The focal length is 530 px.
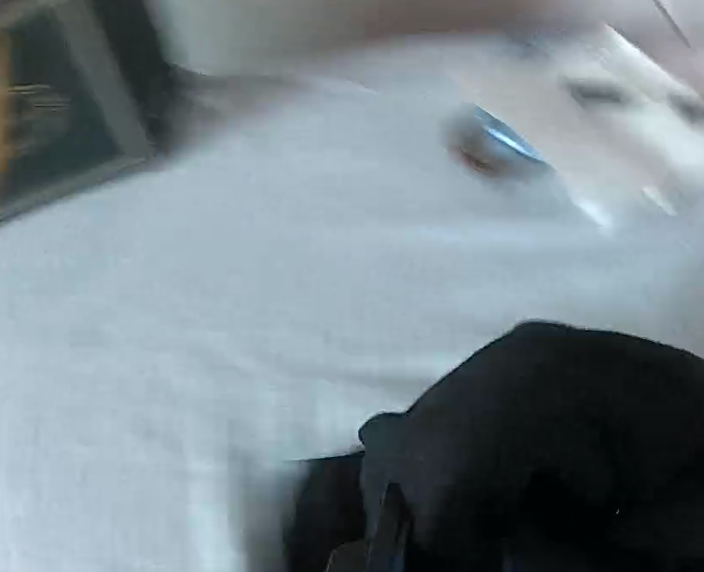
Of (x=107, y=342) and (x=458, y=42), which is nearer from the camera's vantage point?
(x=107, y=342)

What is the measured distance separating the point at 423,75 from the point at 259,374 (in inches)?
10.42

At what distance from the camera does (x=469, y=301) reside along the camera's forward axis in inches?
10.29

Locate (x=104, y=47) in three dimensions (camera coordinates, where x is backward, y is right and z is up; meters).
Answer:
(-0.299, -0.171, 0.162)

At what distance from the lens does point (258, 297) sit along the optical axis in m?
0.286

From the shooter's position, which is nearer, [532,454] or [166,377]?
[532,454]

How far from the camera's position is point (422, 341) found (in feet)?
0.829

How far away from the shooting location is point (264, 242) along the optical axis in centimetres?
30.8

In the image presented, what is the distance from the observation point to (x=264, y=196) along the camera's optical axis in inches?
13.07

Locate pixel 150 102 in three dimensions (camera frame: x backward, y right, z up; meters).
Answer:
(-0.371, -0.160, 0.145)

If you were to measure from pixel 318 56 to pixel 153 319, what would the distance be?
0.888ft

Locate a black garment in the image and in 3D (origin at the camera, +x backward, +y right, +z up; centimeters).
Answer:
[619, 439], at (-10.0, 5.8, -3.3)

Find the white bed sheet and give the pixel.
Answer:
(103, 388)

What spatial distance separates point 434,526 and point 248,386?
0.565 feet

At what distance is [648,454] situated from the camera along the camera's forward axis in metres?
0.099

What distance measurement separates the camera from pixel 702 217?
0.270 m

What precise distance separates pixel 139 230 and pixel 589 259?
0.284m

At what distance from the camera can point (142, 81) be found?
357 millimetres

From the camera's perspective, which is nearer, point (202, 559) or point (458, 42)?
point (202, 559)
